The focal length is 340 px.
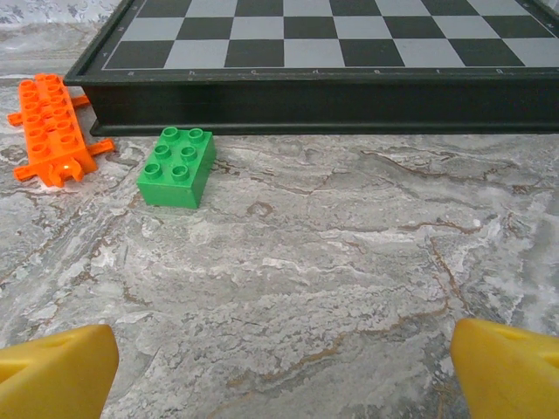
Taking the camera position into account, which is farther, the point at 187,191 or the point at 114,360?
the point at 187,191

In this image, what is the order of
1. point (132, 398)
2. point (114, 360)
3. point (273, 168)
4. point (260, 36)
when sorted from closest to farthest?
point (114, 360), point (132, 398), point (273, 168), point (260, 36)

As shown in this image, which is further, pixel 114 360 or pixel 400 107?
pixel 400 107

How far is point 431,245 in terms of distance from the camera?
18.4 centimetres

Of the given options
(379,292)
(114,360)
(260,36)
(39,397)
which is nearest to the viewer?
(39,397)

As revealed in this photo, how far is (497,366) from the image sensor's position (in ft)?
0.250

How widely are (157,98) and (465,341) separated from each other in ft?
0.708

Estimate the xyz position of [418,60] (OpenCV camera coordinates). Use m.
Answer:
(0.093, -0.100, 0.228)

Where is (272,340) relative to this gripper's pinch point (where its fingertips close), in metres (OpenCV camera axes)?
(-0.005, 0.023, 0.059)

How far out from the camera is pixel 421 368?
14.5 centimetres

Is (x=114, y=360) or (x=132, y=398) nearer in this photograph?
(x=114, y=360)

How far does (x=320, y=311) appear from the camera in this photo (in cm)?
16.1

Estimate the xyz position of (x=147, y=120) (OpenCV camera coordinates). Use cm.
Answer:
(-9.3, -6.2, 23.6)

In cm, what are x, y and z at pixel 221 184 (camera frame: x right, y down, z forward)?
(-3.7, -1.6, 21.2)

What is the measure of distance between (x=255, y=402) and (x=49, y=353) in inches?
3.46

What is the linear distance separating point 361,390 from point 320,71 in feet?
0.599

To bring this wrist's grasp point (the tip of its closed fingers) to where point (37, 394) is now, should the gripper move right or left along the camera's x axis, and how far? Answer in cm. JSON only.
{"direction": "left", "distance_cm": 4.9}

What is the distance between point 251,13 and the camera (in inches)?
10.85

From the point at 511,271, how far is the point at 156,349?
178 mm

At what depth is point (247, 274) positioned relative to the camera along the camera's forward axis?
173 millimetres

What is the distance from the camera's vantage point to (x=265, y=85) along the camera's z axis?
22.0cm

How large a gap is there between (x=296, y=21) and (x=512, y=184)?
0.195 metres

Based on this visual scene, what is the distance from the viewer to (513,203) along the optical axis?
202mm

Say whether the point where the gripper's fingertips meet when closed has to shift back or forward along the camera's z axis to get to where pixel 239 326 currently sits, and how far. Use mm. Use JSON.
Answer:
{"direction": "forward", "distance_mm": 63}

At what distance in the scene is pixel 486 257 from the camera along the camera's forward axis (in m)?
0.179

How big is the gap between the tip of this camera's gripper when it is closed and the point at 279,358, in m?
0.062

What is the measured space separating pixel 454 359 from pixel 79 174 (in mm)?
213
